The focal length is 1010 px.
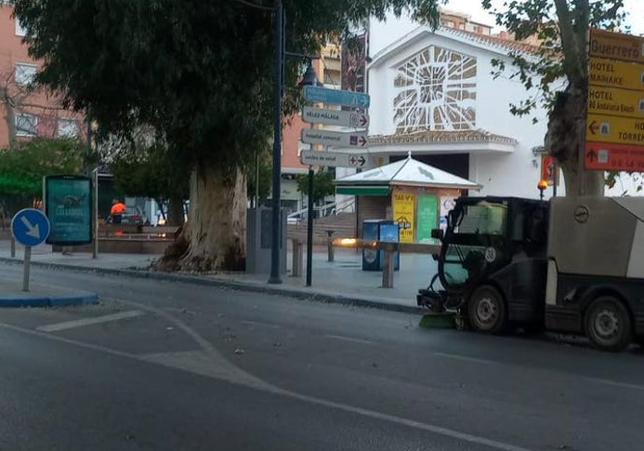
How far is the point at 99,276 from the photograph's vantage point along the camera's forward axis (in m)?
25.0

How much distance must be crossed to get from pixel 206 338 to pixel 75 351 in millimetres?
1924

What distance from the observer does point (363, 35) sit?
34394mm

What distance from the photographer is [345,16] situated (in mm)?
23690

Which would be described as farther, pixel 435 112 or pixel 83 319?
pixel 435 112

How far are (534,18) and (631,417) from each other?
9198 mm

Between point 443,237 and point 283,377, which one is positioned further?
point 443,237

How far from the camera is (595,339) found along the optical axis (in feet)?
43.9

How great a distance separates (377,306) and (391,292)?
2.01m

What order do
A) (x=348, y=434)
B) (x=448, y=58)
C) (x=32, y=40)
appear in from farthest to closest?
1. (x=448, y=58)
2. (x=32, y=40)
3. (x=348, y=434)

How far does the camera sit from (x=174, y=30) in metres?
21.8

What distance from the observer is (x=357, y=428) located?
25.7 feet

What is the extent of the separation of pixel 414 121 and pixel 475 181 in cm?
496

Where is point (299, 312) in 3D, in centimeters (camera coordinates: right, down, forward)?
(-37, 146, 1697)

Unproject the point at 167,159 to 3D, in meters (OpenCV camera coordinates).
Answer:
(-3.90, -1.67, 25.87)

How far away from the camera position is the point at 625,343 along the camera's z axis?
13119mm

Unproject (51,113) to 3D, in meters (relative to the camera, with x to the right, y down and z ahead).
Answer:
(-14.04, -5.78, 53.32)

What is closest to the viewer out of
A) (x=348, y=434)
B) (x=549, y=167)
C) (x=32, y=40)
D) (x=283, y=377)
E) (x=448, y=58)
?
(x=348, y=434)

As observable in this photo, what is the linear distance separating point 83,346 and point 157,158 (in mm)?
21849

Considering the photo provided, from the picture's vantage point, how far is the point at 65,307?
16.3m

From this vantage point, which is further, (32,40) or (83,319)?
(32,40)

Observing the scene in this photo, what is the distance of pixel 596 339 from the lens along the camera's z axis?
13.4 m

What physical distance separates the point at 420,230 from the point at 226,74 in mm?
14961
